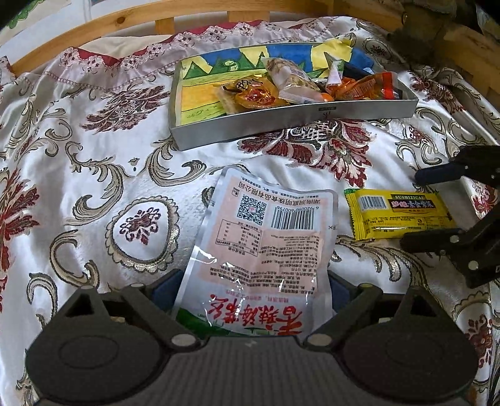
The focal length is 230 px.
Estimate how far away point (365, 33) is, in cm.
33.5
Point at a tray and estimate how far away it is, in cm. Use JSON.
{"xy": [294, 121], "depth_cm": 24.9}
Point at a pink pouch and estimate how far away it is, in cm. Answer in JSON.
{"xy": [262, 247], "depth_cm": 15.5}
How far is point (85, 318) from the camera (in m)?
0.058
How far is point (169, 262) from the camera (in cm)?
13.6
